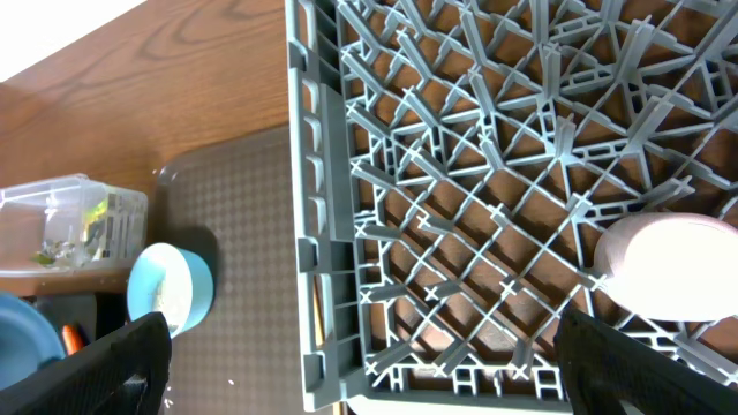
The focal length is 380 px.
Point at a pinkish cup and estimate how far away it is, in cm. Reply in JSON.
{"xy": [676, 265], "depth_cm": 20.3}
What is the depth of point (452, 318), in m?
0.347
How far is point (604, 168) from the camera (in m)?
0.302
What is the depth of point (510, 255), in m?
0.331
